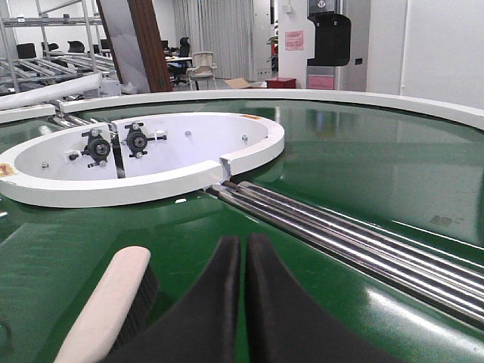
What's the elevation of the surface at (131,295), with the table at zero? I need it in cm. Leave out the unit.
5.7

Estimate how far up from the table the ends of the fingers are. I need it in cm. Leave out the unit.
18.3

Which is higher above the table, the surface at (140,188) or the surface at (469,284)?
surface at (140,188)

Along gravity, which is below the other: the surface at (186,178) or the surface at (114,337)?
surface at (186,178)

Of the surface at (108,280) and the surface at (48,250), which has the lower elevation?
surface at (48,250)

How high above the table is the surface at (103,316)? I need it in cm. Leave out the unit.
5.7

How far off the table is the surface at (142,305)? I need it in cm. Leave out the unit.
3.5

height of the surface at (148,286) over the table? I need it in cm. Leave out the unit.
4.0

